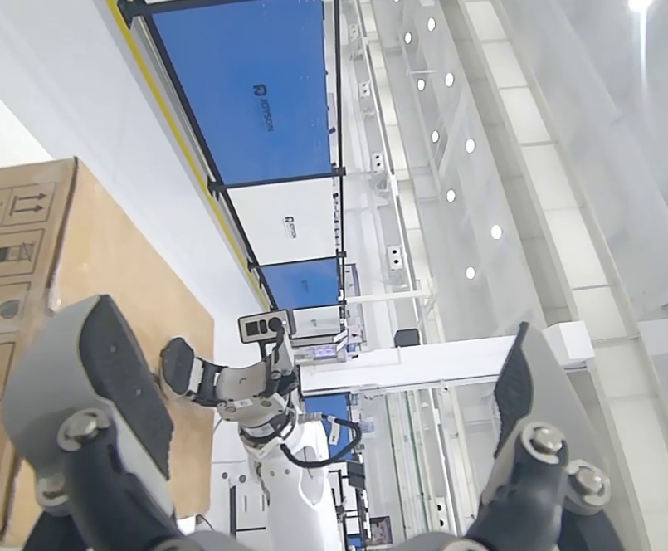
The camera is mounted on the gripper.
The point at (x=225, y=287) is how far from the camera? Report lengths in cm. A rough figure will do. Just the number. 361
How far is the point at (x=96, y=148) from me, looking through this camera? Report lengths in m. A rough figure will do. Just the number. 1.73
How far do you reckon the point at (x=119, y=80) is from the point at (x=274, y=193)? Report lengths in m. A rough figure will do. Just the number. 1.68
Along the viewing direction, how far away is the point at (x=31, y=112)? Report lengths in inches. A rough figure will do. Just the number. 52
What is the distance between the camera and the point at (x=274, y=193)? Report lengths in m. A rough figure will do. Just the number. 3.56
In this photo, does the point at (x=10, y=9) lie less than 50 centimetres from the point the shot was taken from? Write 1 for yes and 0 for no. 0
